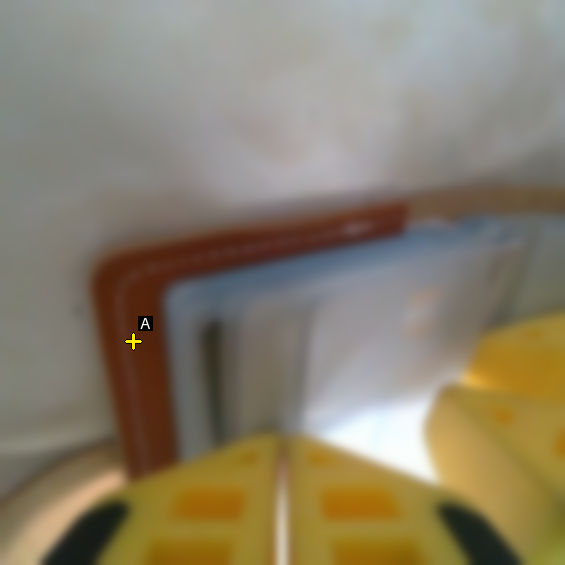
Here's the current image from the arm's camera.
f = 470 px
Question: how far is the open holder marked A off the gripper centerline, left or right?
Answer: 0.024 m to the left

